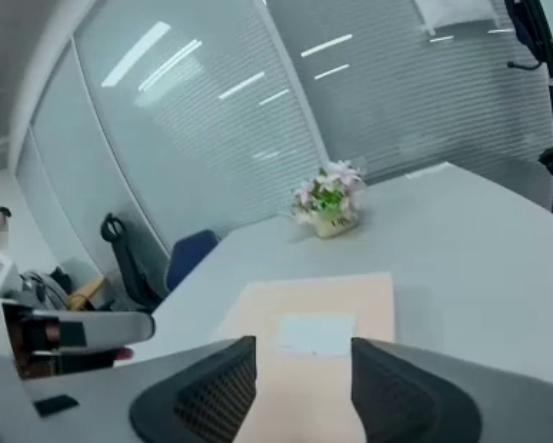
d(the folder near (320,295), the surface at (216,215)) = 888 millimeters
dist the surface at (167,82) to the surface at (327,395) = 1197 millimeters
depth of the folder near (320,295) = 273 millimeters
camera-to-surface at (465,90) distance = 551 millimeters
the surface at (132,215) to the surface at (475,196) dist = 1630 millimeters
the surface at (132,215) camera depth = 1255 millimeters
